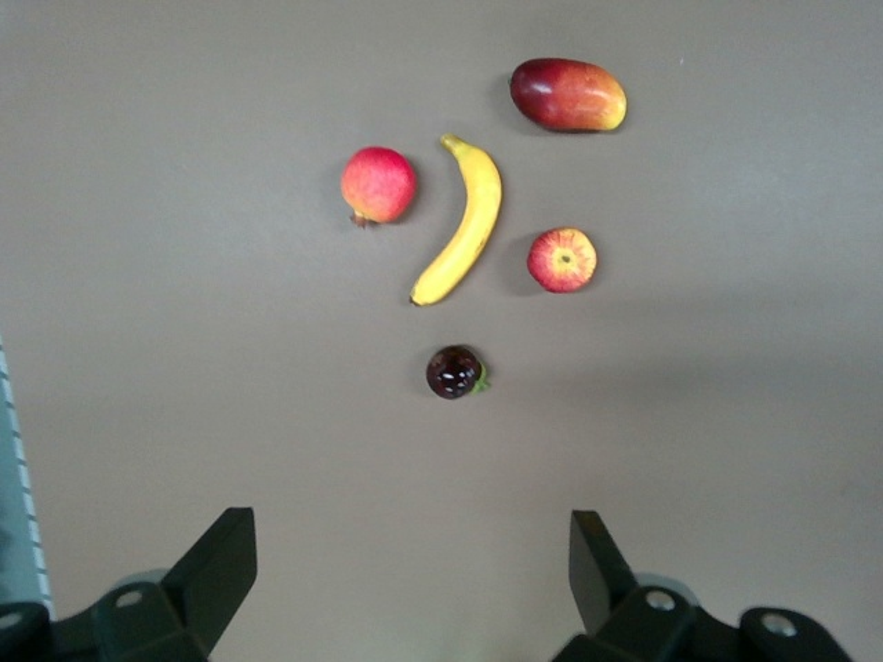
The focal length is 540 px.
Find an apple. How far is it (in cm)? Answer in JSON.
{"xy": [562, 258], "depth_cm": 55.0}
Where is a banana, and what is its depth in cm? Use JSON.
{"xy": [458, 255], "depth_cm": 58.4}
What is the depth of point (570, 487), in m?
0.655
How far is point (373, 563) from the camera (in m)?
0.692
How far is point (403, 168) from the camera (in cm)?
55.6
